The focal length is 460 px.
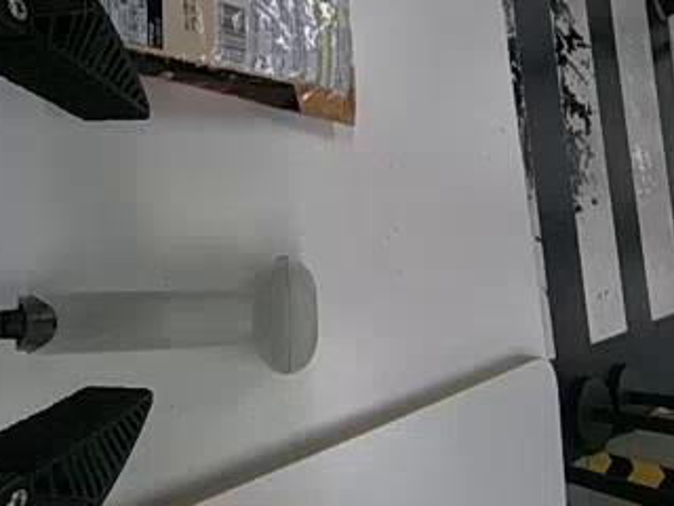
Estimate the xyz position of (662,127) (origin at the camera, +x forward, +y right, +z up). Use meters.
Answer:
(2.998, 2.094, 0.810)

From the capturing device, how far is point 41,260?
23.2 centimetres

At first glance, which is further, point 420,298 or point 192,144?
point 420,298

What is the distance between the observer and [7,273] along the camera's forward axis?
0.730 feet

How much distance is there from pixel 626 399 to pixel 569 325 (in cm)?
57.7

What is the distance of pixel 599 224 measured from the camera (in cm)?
232.8

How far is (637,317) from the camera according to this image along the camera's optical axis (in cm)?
249.2

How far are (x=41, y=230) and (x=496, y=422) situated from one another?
39.2 cm

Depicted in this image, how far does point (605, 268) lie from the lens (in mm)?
2325

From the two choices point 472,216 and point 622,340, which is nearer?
point 472,216

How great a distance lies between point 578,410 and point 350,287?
2021mm

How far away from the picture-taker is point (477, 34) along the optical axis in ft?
1.634

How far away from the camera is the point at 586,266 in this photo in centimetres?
220.5

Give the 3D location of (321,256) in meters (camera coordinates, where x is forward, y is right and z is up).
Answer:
(0.343, -0.012, -0.002)

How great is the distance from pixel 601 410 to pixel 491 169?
1980 mm

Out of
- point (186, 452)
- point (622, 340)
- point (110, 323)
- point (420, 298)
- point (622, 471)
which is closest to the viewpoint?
point (110, 323)

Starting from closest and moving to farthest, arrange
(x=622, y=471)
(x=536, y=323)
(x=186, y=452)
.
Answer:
(x=186, y=452), (x=536, y=323), (x=622, y=471)

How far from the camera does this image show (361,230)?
36.9 centimetres

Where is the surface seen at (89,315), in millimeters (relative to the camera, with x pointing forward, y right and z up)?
(205, -113, -28)

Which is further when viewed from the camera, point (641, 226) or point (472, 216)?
point (641, 226)

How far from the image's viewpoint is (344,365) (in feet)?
1.137

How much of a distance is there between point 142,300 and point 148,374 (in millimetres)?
59

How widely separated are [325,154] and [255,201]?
0.242 ft
